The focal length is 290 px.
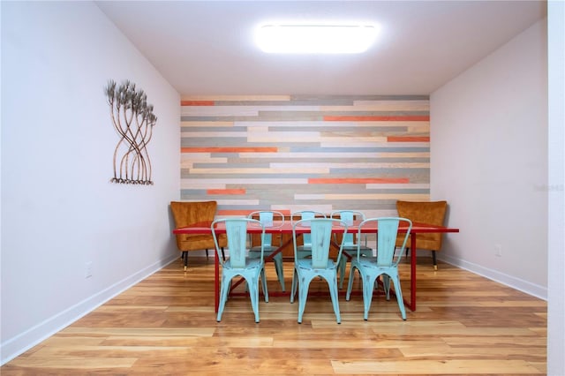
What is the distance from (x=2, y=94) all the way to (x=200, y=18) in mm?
1706

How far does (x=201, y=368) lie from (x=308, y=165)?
3.60m

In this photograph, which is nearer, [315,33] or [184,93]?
[315,33]

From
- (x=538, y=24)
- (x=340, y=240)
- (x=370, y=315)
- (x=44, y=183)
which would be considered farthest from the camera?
(x=340, y=240)

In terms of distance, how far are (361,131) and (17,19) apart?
168 inches

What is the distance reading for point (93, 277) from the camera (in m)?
2.57

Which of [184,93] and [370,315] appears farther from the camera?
[184,93]

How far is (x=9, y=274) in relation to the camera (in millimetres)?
1762

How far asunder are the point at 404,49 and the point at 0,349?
4.30m

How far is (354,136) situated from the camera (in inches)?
192

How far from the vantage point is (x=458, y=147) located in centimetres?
416

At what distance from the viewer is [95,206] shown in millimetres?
2600

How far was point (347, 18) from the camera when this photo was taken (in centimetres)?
278

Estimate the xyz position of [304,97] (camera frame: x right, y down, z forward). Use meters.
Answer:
(0.36, -1.51, 4.88)

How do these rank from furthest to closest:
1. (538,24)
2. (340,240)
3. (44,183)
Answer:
1. (340,240)
2. (538,24)
3. (44,183)

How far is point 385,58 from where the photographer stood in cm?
357

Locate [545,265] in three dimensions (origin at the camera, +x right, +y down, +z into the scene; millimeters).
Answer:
(2520, 741, 2797)

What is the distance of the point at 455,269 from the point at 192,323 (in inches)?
138

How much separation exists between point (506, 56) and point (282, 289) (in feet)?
11.9

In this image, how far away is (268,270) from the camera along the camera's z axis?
4.06 meters

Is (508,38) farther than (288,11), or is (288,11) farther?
(508,38)

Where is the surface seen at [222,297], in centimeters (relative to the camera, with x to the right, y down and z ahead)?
(-48, 88, 235)

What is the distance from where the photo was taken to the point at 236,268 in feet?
7.80
